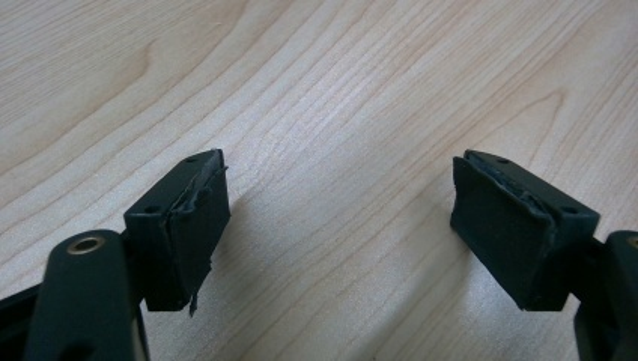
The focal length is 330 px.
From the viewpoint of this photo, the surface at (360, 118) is 12 cm away.
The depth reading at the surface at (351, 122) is 12 cm.
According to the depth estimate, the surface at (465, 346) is 9 cm from the camera.
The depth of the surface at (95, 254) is 6 cm.
